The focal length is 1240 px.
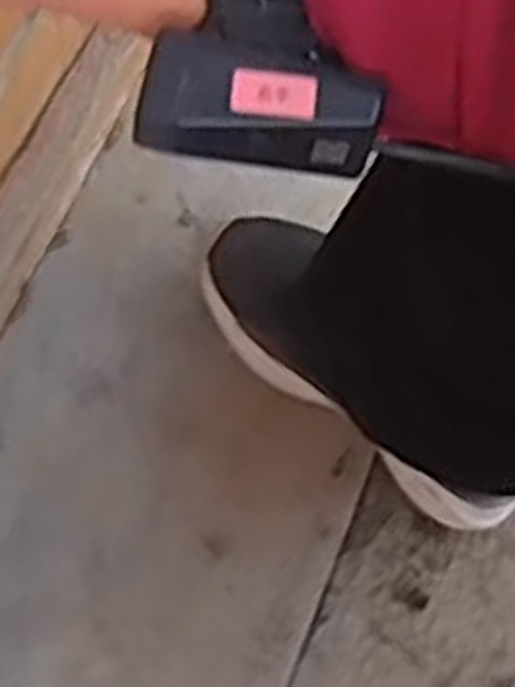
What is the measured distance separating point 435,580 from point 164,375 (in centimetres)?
23.3

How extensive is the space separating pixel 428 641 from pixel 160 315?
11.22 inches

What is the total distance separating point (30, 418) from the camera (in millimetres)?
873

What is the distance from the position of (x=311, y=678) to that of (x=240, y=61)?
589 mm

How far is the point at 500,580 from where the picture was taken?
91.1cm

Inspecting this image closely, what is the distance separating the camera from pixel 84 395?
88.1cm

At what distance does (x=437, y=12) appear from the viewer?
0.343 m

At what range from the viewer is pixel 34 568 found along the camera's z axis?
0.841 m

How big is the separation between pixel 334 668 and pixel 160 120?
1.925ft

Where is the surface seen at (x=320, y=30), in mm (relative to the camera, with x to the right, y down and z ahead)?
(19, -92, 358)

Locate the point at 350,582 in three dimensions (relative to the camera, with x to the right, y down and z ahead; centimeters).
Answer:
(6.2, 16.0, 88.8)

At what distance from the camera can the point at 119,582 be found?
84.3cm

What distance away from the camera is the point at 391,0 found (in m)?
0.344

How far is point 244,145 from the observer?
14.36 inches

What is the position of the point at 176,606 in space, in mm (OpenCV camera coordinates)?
(-54, 168, 843)

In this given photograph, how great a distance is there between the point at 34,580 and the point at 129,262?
229 mm

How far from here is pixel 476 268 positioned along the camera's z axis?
0.502 m

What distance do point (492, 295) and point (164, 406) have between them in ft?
1.356
